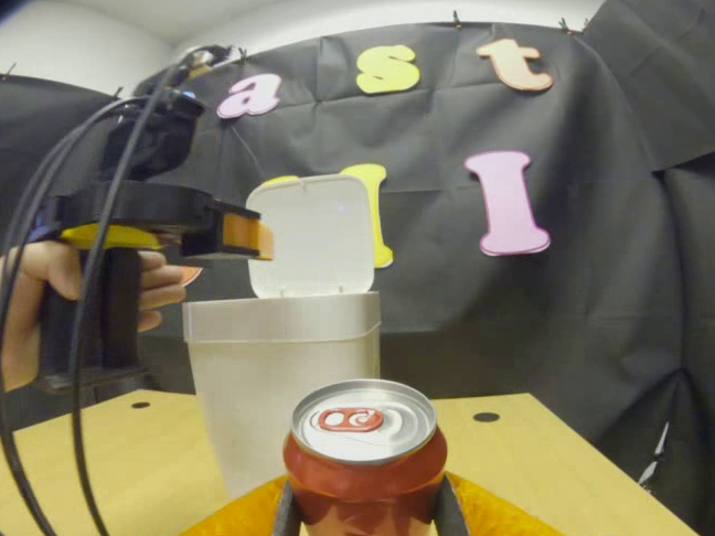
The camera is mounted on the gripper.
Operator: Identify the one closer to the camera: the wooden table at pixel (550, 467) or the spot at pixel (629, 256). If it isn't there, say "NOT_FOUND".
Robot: The wooden table at pixel (550, 467) sits closer.
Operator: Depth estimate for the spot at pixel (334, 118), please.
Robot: Close to 94.2 cm.
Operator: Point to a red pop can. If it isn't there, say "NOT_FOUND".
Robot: (364, 422)
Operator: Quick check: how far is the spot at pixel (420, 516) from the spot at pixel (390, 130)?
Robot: I'd say 96.8 cm.
